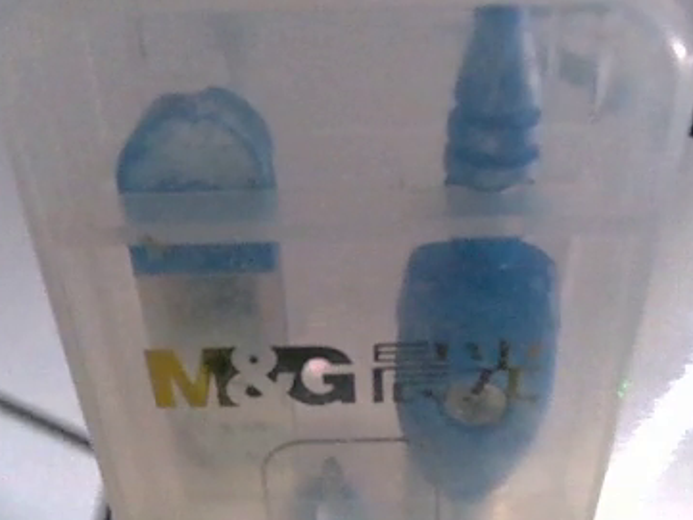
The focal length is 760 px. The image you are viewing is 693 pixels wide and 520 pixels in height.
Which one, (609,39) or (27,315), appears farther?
(27,315)

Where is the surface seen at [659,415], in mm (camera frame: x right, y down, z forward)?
(48, 24, 116)

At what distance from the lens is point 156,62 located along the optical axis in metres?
0.049

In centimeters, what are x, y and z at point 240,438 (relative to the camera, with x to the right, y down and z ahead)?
(-0.8, 1.4, 6.0)

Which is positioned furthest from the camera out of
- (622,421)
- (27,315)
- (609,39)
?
(27,315)

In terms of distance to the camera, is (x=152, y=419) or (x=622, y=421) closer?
(x=152, y=419)

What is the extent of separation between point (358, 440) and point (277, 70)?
0.095ft

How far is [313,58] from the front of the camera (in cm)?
4.9

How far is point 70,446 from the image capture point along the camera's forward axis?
150 mm

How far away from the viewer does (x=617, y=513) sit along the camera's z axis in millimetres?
125

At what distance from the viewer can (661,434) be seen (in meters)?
0.117

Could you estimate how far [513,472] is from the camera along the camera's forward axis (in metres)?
0.061

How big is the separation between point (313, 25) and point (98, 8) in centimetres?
1.4

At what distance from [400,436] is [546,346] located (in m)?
0.013

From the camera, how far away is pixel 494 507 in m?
0.062

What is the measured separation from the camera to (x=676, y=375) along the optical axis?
0.113 meters

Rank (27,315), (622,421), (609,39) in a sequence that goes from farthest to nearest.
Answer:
(27,315) > (622,421) > (609,39)

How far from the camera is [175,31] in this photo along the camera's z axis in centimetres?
4.9

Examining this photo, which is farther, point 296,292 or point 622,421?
point 622,421

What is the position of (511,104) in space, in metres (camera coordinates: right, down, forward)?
(0.011, -0.010, 0.050)

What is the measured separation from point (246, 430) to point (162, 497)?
0.034 ft

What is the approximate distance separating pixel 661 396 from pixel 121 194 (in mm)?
92

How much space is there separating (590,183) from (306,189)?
19mm
